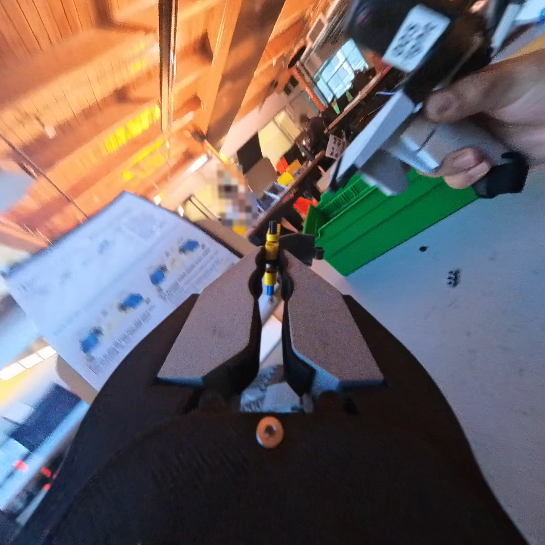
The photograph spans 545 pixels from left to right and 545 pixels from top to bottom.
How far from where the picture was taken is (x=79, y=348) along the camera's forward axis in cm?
33.8

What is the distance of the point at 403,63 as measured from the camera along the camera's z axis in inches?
8.30

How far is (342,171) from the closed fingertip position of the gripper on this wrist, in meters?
0.08

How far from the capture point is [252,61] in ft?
14.29

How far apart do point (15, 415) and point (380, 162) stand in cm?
506.3

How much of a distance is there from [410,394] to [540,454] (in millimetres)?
148

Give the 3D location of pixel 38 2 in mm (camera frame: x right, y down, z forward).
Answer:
(-2221, -2566, 2172)

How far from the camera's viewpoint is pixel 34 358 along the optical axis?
3799mm

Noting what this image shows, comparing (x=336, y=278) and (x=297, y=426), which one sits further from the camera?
(x=336, y=278)

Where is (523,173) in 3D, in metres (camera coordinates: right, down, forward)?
(0.197, -0.078, 0.179)

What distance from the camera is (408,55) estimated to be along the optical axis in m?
0.20

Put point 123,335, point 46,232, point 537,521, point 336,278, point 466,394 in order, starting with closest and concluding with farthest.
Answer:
point 537,521 < point 466,394 < point 123,335 < point 336,278 < point 46,232

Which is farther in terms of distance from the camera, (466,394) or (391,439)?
(466,394)

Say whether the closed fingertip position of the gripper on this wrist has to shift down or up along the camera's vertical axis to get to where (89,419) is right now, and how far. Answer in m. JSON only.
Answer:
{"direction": "down", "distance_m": 0.050}

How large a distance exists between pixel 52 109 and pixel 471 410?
185.11 inches

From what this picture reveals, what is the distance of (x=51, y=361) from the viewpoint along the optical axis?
400.8 centimetres

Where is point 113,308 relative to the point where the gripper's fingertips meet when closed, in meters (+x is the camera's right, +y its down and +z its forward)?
(-0.255, 0.073, 0.215)

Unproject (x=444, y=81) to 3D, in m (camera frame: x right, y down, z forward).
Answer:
(0.123, -0.137, 0.164)

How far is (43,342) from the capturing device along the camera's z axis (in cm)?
387.6

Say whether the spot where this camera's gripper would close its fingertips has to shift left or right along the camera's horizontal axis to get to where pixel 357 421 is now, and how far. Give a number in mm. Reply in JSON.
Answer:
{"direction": "right", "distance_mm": 19}

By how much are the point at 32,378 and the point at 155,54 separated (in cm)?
548.4

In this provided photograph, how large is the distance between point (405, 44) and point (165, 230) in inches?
16.50

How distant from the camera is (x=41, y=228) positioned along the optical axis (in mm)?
4084

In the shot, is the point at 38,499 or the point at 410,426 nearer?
the point at 410,426

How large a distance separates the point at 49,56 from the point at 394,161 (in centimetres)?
409.9

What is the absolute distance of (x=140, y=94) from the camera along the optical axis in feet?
13.13

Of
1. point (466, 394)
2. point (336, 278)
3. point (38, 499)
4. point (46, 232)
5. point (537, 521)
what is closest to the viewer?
point (537, 521)
